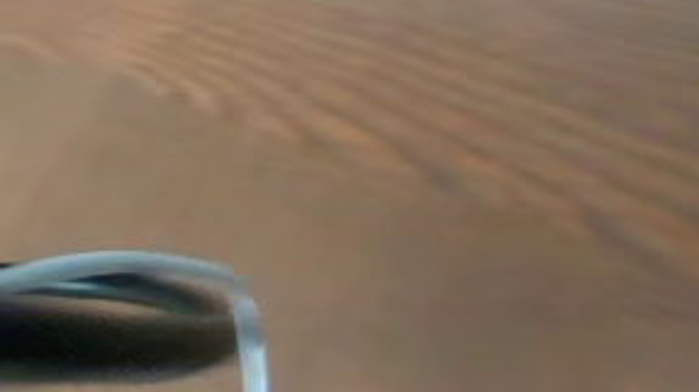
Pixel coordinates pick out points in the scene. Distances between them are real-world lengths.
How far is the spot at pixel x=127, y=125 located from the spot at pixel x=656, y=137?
0.348 m
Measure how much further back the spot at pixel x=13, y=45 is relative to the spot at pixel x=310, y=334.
0.356 m
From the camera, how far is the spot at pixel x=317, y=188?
0.404 m
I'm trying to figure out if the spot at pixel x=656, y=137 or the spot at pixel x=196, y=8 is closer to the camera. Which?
the spot at pixel x=656, y=137
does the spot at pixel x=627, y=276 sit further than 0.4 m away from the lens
no
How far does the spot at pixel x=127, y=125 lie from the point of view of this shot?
0.533 m
